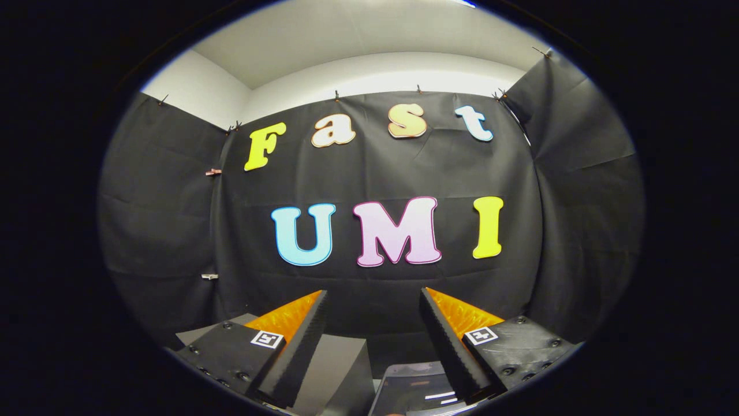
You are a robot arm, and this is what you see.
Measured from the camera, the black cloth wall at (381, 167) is 85.4 centimetres away.
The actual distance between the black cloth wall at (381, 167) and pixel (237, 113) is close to 145.7 centimetres.
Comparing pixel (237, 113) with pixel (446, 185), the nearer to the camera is pixel (446, 185).
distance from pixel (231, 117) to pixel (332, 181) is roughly 128.1 centimetres
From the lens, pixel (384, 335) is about 74.2 centimetres away.
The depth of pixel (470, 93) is 89.3 centimetres.
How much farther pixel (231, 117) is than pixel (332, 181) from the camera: 15.3 centimetres.
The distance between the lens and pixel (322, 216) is 85.0 centimetres.
